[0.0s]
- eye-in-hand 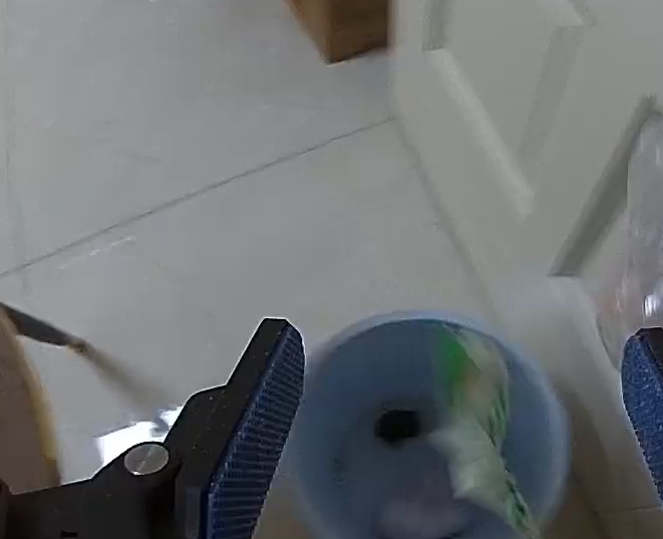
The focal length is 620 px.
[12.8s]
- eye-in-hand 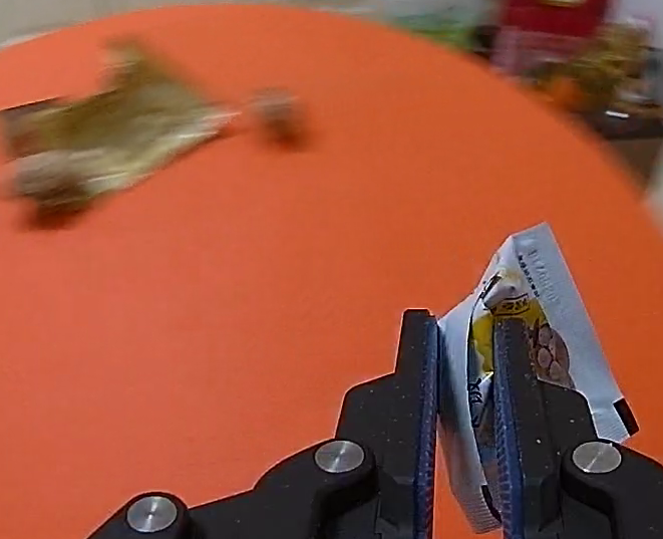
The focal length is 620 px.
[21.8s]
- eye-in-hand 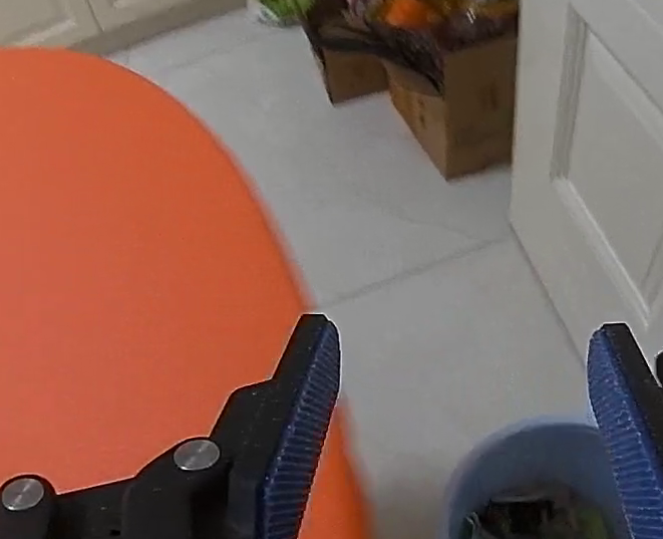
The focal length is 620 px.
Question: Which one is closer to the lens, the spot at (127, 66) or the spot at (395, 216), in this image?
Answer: the spot at (395, 216)

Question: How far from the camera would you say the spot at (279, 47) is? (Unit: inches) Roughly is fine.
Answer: 60 inches

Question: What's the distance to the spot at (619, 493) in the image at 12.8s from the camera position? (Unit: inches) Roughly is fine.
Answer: 3 inches

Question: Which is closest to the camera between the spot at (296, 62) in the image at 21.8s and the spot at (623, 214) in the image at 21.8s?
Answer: the spot at (623, 214) in the image at 21.8s

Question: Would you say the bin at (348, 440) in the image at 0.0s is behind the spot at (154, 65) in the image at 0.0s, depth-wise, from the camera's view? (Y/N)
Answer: N

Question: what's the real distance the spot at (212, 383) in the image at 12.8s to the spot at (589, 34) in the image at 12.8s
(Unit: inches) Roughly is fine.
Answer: 49 inches

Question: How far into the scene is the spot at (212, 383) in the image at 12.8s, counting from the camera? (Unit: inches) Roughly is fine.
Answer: 12 inches

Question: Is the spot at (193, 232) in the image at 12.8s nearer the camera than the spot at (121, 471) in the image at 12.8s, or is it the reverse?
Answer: the spot at (121, 471) in the image at 12.8s

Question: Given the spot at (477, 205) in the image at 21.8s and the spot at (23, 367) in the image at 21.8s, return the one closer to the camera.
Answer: the spot at (23, 367) in the image at 21.8s

